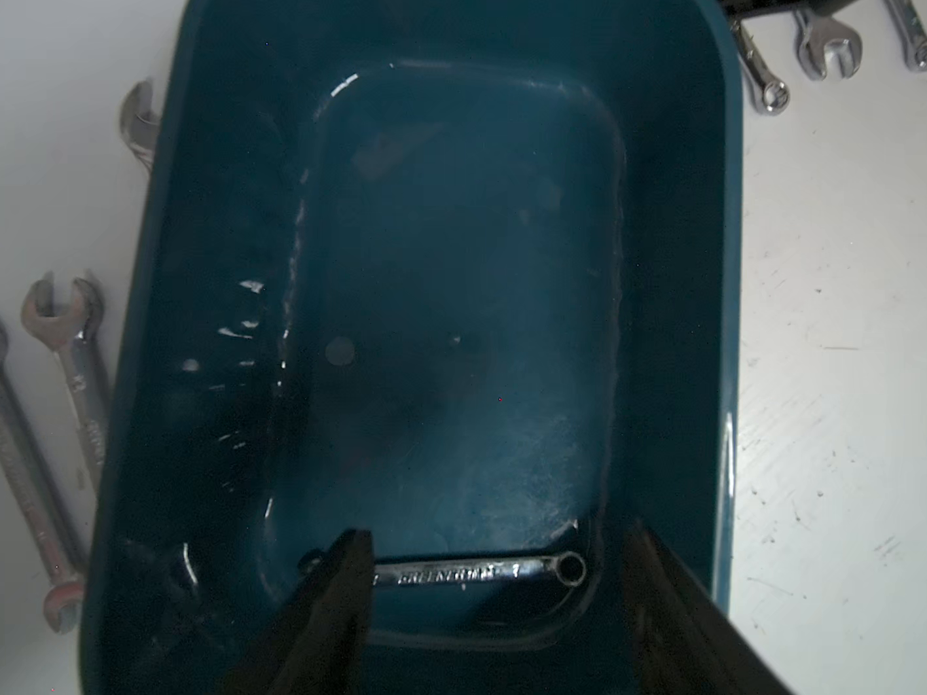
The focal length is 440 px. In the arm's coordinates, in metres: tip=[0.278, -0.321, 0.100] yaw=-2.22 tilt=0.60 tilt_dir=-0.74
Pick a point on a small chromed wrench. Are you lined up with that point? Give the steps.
Small chromed wrench: pixel (64, 330)
Spot straight below the gripper: (489, 459)
Error right in the image ≈ -0.172 m
Error up in the image ≈ 0.050 m
Image right, in the arm's axes = (cos(yaw), sin(yaw)) = (cos(-2.22), sin(-2.22)) = (-0.605, -0.797)
Image up, in the arm's axes = (-sin(yaw), cos(yaw)) = (0.797, -0.605)
Move = error right * image right + error up * image up = -0.172 * (-0.605, -0.797) + 0.050 * (0.797, -0.605) = (0.144, 0.107) m
Goal = tip + move = (0.278, -0.321) + (0.144, 0.107) = (0.422, -0.214) m
Length of the move = sqrt(0.144^2 + 0.107^2) = 0.179 m
Lined up (within 0.02 m)? 0.179 >= 0.02, so no
